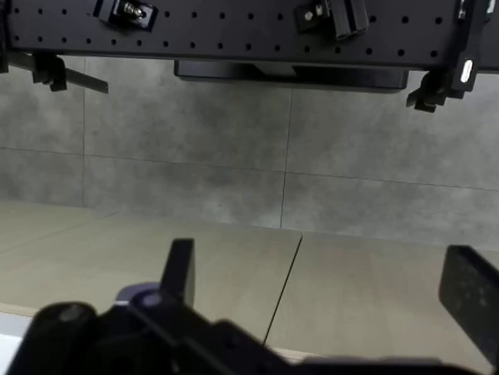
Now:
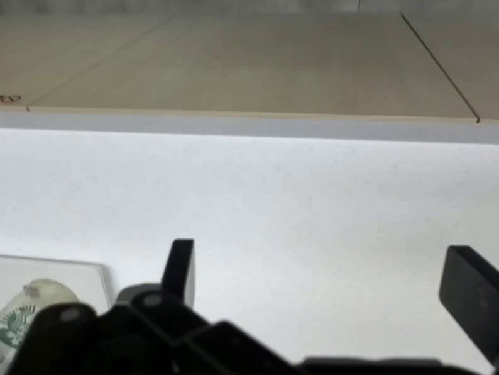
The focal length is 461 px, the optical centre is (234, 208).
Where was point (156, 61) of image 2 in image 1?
[54, 255]
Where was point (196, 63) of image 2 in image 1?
[85, 261]
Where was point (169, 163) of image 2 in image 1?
out of view
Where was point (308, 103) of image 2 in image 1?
hidden
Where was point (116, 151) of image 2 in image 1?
out of view
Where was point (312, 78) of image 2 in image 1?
hidden
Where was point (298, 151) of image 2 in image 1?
hidden
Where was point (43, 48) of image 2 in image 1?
out of view
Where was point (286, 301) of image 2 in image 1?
out of view
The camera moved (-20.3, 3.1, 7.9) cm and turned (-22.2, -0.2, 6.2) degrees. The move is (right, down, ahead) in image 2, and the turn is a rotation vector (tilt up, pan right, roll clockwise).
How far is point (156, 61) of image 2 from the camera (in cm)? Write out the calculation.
Same point in image 1: (54, 255)
Lens distortion: small
Corrected for the turn = (54, 255) rotated by (22.2, 0.2, -6.2) degrees = (47, 93)
Disparity in x = 47 − 156 = -109 px
Pixels from centre = 47 − 234 = -187 px
Depth = (focal length × move right − pixels from centre × move ahead) / disparity = (461 × (-20.3) − (-187) × 7.9) / (-109) = (-9358.3 − (-1477.3)) / (-109) = -7881 / (-109) = 72.3 cm
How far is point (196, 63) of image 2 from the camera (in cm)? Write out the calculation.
Same point in image 1: (85, 261)
Lens distortion: small
Corrected for the turn = (85, 261) rotated by (22.2, 0.2, -6.2) degrees = (80, 96)
Disparity in x = 80 − 196 = -116 px
Pixels from centre = 80 − 234 = -154 px
Depth = (focal length × move right − pixels from centre × move ahead) / disparity = (461 × (-20.3) − (-154) × 7.9) / (-116) = (-9358.3 − (-1216.6)) / (-116) = -8141.7 / (-116) = 70.2 cm
